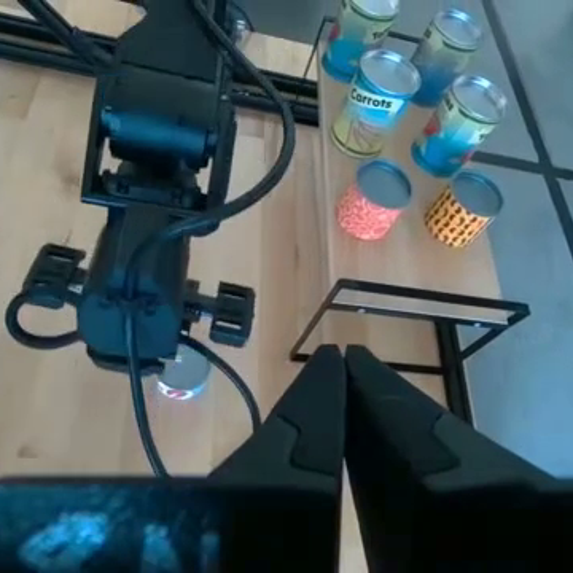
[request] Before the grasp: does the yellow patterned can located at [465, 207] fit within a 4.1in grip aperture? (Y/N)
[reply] Y
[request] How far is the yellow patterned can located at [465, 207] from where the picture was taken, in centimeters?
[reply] 53.3
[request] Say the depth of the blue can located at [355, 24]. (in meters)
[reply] 0.608
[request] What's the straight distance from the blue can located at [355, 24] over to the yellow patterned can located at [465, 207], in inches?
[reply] 10.3
